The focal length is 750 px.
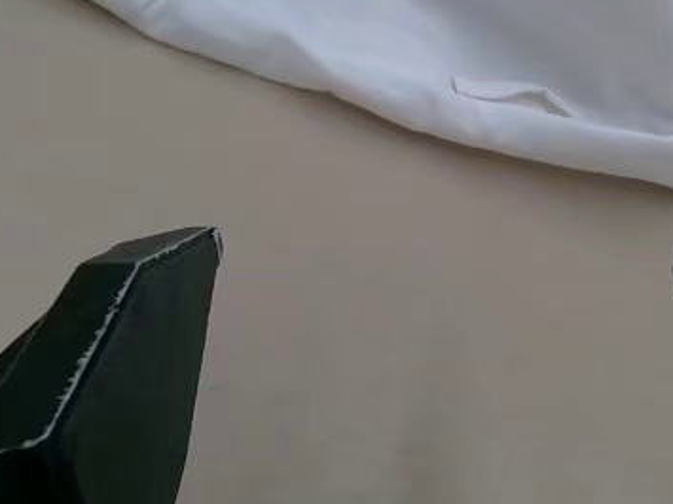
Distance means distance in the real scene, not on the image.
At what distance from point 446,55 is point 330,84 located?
0.045m

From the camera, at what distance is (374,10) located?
22.7cm

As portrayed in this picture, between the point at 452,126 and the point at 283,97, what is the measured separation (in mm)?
52

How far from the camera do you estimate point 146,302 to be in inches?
2.94

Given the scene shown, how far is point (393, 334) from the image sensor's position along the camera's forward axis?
0.639 ft

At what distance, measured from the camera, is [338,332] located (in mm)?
188

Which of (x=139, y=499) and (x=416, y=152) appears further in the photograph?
(x=416, y=152)

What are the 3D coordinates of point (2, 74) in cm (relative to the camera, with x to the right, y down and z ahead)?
(-7.4, -4.0, 17.3)

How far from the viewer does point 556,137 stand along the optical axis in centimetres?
23.1

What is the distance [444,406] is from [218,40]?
4.39 inches

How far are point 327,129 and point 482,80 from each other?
0.058 m

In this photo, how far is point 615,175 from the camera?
24.6cm

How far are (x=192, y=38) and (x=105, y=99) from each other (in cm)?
3.0

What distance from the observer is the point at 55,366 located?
6.4 centimetres

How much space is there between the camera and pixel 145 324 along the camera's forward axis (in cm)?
7.4

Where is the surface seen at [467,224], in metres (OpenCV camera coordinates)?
(0.040, -0.008, 0.223)

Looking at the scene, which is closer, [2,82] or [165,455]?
[165,455]

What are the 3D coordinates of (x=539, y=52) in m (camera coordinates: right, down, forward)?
(0.066, -0.065, 0.236)

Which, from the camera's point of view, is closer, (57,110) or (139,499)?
(139,499)

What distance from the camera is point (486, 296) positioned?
214 mm

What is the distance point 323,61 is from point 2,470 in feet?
0.545
